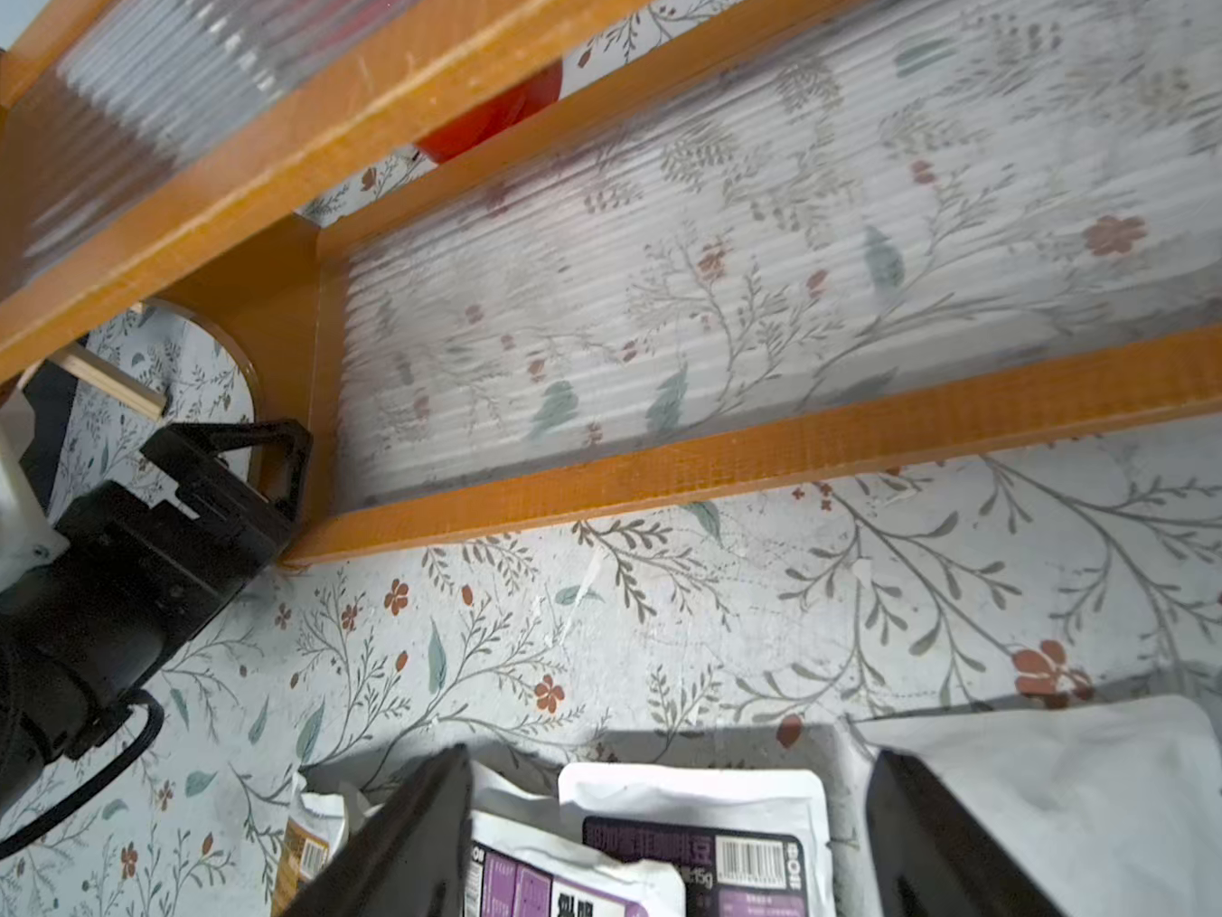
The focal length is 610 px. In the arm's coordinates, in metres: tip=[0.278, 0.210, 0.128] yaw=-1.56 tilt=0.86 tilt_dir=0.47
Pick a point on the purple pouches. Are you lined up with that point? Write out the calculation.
Purple pouches: pixel (737, 884)
Where the gripper would land if lowered vertically: (851, 709)
Gap right in the picture ≈ -0.035 m
Gap up in the picture ≈ -0.047 m
Picture right, in the arm's axes = (cos(yaw), sin(yaw)) = (cos(-1.56), sin(-1.56)) = (0.011, -1.000)
Picture up, in the arm's axes = (-sin(yaw), cos(yaw)) = (1.000, 0.011)
Move = gap right × picture right + gap up × picture up = -0.035 × (0.011, -1.000) + (-0.047) × (1.000, 0.011) = (-0.047, 0.034) m
New position = tip + move = (0.278, 0.210) + (-0.047, 0.034) = (0.231, 0.244) m
Distance to move = √((-0.047)² + 0.034²) = 0.058 m
Lined up (within 0.02 m)? 0.058 ≥ 0.02, so no
